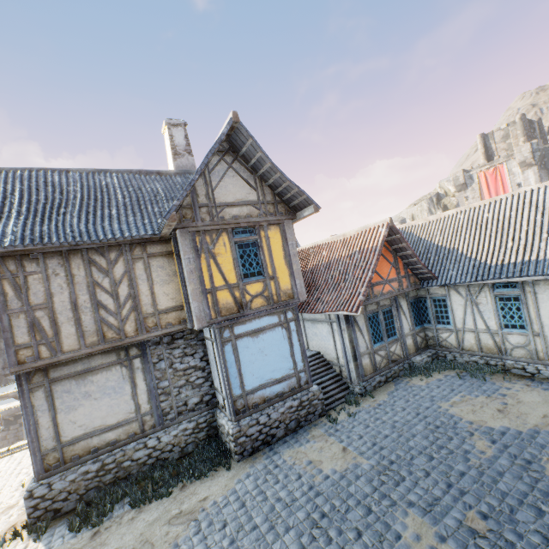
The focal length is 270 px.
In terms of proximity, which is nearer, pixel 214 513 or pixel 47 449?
pixel 214 513

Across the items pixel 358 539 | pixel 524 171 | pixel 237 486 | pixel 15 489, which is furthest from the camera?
pixel 524 171

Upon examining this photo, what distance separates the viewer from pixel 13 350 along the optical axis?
6766 millimetres

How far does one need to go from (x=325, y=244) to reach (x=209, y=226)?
669cm

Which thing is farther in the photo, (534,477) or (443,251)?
(443,251)

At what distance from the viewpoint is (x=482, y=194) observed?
37.9 m

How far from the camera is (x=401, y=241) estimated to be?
35.5 feet

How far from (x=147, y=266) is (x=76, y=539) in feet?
22.1

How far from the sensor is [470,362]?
1102cm

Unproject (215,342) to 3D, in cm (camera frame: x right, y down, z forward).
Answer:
(-179, 208, 837)

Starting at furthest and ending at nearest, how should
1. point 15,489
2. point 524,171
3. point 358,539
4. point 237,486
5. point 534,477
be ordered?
point 524,171
point 15,489
point 237,486
point 534,477
point 358,539

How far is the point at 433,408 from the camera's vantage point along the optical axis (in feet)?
28.3

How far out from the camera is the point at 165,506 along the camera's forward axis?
6809 millimetres

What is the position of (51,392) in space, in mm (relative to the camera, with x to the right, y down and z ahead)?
(-6092, 3228, 7512)

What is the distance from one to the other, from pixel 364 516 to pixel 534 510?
9.87ft

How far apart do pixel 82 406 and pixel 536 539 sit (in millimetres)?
10303

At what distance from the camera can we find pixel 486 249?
10.5 metres

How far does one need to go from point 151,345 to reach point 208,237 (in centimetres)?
393

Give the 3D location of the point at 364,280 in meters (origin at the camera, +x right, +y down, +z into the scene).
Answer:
(3.24, 0.23, 9.82)

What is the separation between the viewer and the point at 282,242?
32.2 ft

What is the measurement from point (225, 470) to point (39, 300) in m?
6.78

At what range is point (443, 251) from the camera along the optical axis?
12.0 m

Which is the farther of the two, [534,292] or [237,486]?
[534,292]
